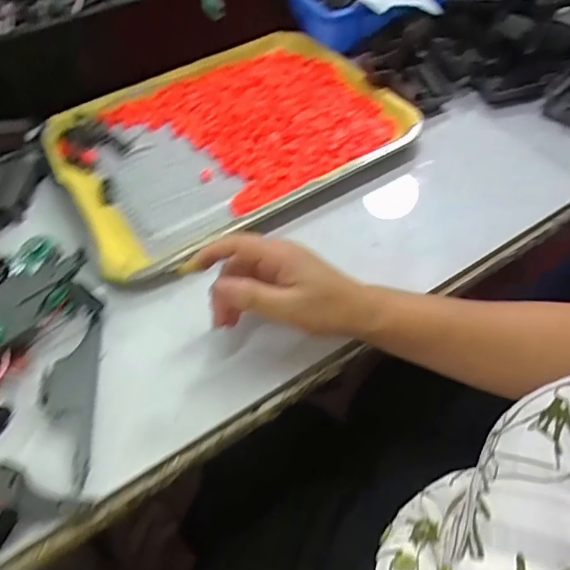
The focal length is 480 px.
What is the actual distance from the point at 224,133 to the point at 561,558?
46.3 cm

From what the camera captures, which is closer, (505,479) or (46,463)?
(505,479)

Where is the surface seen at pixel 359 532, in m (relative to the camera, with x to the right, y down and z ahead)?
(0.095, 0.315, 0.616)

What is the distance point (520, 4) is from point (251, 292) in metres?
0.503

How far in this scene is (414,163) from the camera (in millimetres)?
502

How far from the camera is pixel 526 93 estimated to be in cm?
54.2

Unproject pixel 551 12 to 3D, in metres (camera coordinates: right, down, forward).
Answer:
(0.315, -0.321, 0.572)

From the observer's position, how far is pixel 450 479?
0.333 metres

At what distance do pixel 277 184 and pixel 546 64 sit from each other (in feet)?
1.215

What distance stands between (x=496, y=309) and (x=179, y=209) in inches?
11.64

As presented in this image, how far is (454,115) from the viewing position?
534 mm

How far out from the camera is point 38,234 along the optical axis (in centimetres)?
45.3

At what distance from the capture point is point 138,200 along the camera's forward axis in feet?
1.561

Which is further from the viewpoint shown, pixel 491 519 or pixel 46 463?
pixel 46 463

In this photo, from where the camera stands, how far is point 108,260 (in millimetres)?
425

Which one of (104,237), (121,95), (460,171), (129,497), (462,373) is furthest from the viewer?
(121,95)

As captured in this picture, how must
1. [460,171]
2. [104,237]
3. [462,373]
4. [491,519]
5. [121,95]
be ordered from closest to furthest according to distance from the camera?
[491,519], [462,373], [104,237], [460,171], [121,95]

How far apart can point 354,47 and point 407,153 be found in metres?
0.184

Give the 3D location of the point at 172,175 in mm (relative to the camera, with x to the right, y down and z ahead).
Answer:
(-114, -111, 493)

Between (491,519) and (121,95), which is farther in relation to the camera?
(121,95)

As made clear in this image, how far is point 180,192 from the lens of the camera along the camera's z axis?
0.480m

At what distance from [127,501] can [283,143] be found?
34.5cm

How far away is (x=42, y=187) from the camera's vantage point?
47.8 centimetres
